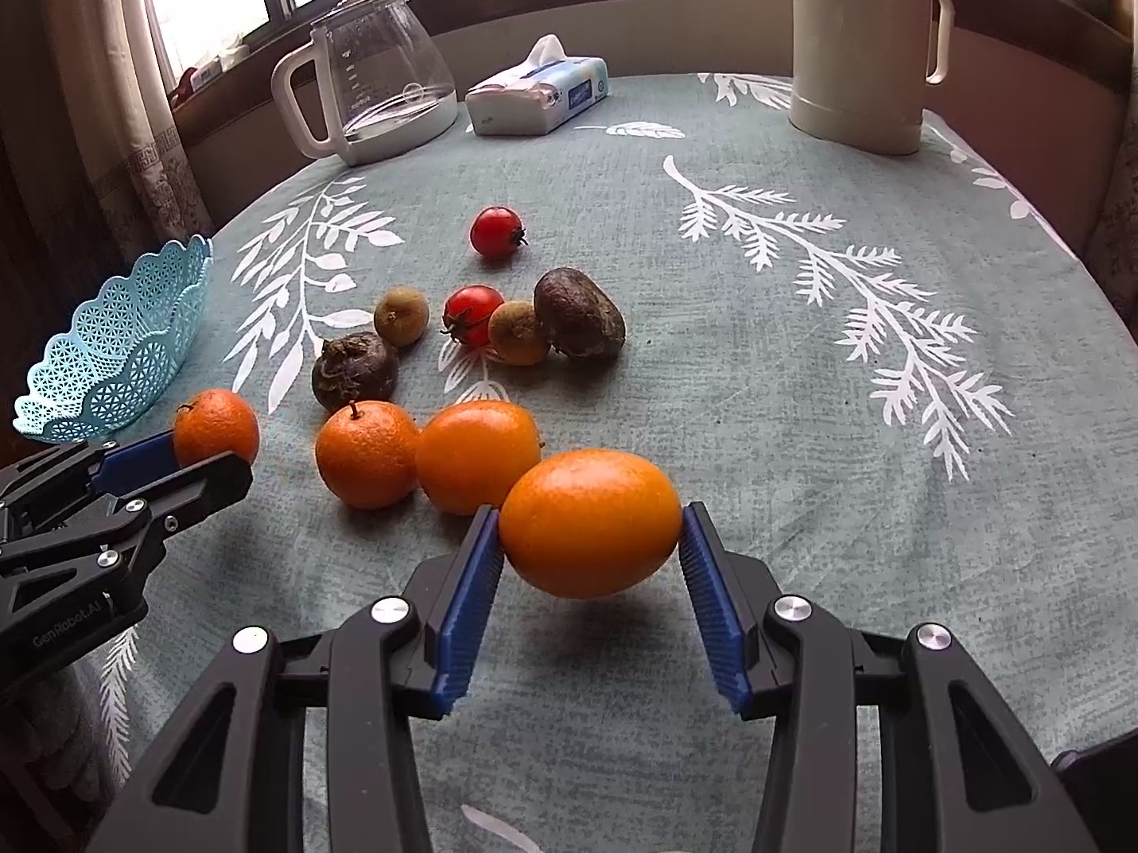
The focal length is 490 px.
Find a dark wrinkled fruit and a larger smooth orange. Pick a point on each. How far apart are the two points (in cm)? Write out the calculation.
Dark wrinkled fruit: at (580, 320), depth ≈ 17.6 cm
Larger smooth orange: at (588, 525), depth ≈ 10.3 cm
Difference across the image ≈ 5.4 cm
Depth difference = 17.6 - 10.3 = 7.3 cm
Straight-line distance = sqrt(difference across the image^2 + depth difference^2) = sqrt(5.4^2 + 7.3^2) = 9.1 cm
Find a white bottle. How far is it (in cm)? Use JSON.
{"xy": [840, 22], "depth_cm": 25.7}
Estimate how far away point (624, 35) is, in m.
0.541
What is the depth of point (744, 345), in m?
0.191
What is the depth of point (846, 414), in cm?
16.2
